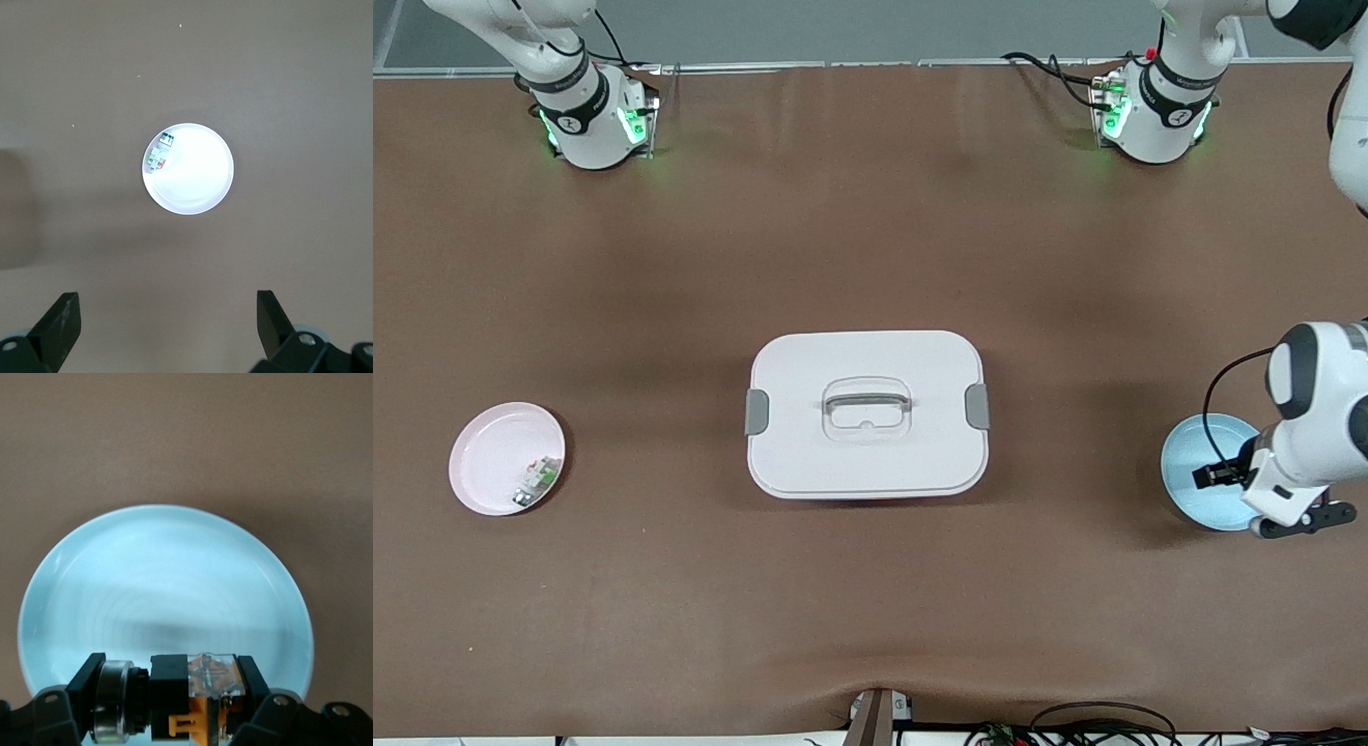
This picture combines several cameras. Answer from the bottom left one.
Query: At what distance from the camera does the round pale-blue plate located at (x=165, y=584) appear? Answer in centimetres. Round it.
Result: 19 centimetres
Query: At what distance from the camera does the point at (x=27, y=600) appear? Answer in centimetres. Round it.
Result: 19 centimetres
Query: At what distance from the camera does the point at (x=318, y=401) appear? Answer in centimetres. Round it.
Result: 17 centimetres
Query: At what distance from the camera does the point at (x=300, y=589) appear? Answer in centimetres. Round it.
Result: 19 centimetres
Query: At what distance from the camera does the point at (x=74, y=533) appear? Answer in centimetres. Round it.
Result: 18 centimetres
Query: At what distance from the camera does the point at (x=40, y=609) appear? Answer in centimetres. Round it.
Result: 19 centimetres
